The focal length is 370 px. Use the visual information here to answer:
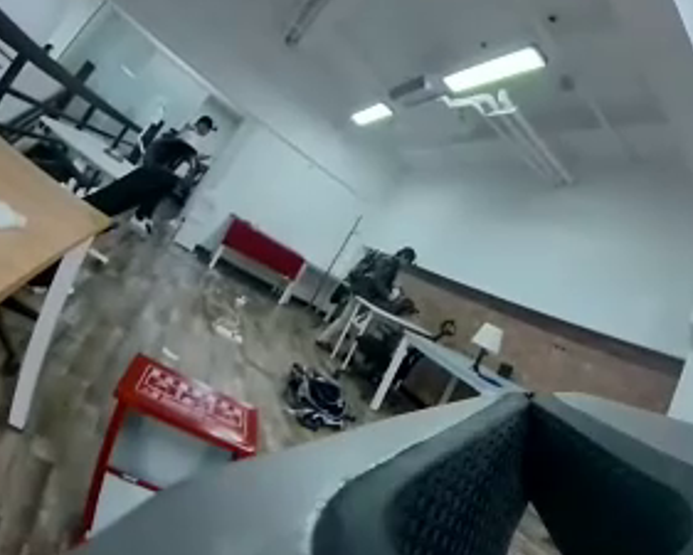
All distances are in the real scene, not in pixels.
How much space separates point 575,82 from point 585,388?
7.721ft

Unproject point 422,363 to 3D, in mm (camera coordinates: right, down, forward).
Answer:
(798, 972, 4182)

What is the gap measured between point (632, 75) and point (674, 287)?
1733mm

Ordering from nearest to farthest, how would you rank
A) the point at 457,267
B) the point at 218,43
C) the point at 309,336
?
the point at 457,267, the point at 309,336, the point at 218,43

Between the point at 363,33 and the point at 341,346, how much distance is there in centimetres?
381.6

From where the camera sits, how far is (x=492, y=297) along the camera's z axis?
3.656 m

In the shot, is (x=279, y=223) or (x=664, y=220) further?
(x=279, y=223)

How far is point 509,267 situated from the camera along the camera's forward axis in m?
3.508

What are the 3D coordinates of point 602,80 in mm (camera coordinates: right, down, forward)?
(1959, -1615, 2236)

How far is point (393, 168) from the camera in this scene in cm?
673.2

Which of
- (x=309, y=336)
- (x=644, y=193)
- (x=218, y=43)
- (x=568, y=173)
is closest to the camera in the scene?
(x=644, y=193)

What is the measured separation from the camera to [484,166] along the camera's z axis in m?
4.582

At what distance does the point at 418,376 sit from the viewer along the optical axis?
417.9 centimetres

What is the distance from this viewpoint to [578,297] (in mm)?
2661

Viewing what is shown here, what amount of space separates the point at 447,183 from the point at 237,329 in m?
3.343

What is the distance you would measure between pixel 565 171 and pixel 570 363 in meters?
1.852

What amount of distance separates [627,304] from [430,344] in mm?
1722

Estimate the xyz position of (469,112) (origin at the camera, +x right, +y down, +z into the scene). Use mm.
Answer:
(1135, -1655, 3371)

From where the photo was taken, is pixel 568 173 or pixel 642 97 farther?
pixel 568 173

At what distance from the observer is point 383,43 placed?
410.0cm

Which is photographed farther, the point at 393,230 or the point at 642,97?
the point at 393,230

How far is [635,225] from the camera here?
2.376m

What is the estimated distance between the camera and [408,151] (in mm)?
6250
